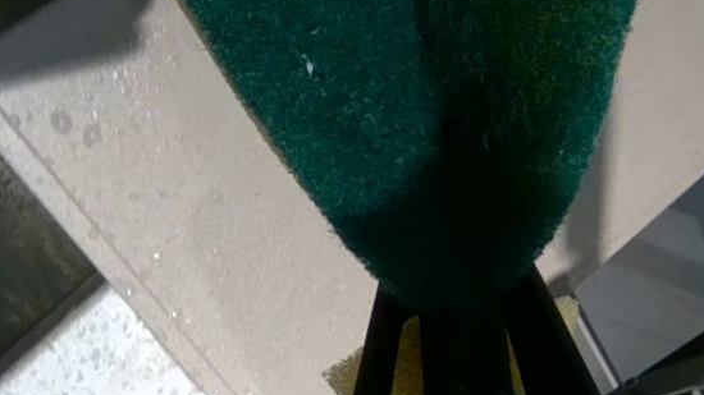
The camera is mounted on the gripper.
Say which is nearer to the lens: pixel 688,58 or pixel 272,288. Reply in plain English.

Closer: pixel 272,288

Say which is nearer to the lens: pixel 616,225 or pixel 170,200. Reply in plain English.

Closer: pixel 170,200

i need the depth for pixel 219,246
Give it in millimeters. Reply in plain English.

Roughly 324 mm.

